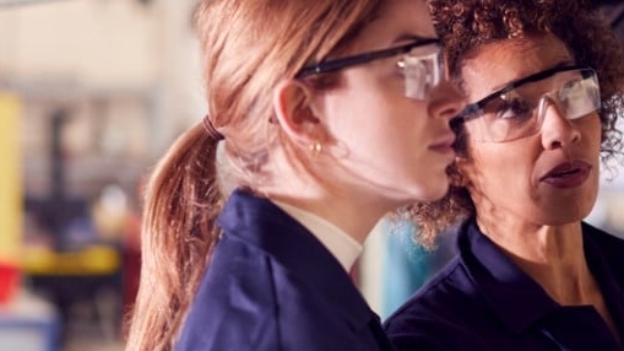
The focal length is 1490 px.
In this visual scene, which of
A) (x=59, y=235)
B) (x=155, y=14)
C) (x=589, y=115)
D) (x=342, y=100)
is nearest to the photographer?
(x=342, y=100)

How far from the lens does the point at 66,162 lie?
14972 mm

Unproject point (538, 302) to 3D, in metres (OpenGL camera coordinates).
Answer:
(0.30, -0.17, -1.95)

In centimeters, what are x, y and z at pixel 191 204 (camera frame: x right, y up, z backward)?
(-14, -3, -177)

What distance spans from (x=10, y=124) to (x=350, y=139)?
10.8 metres

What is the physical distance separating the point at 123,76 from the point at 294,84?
1534 cm

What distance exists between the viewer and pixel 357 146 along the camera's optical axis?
5.09 feet

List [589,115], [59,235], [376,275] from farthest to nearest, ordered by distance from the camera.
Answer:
[59,235], [376,275], [589,115]

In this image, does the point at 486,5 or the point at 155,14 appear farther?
the point at 155,14

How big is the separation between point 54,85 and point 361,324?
13.7 meters

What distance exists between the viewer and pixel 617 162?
237 cm

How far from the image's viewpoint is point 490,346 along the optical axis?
1907 millimetres

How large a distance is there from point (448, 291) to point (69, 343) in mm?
11597

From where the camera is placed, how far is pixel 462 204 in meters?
2.12

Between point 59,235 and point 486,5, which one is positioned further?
point 59,235

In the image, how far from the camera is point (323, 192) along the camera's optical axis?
1.57m

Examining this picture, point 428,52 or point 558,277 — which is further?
point 558,277

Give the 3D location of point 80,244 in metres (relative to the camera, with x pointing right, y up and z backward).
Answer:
(-2.12, -0.63, -13.63)

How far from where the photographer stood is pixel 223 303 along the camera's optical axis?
148 centimetres

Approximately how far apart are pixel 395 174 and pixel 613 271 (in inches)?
27.5

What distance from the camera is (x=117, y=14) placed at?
16.7 meters

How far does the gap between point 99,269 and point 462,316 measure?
11.6 metres

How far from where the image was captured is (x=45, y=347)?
7724mm
